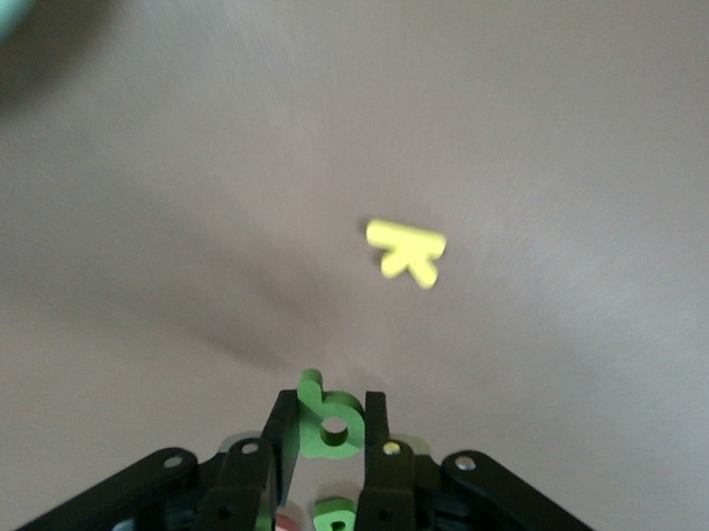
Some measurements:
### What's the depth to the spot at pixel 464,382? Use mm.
About 206 millimetres from the camera.

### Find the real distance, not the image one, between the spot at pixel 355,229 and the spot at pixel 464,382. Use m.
0.09 metres or so.

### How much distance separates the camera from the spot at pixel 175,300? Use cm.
Around 19 centimetres.

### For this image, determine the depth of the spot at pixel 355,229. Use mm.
It's about 186 millimetres away.

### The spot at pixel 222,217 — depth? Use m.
It's about 0.18 metres away.

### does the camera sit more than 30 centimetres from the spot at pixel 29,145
no

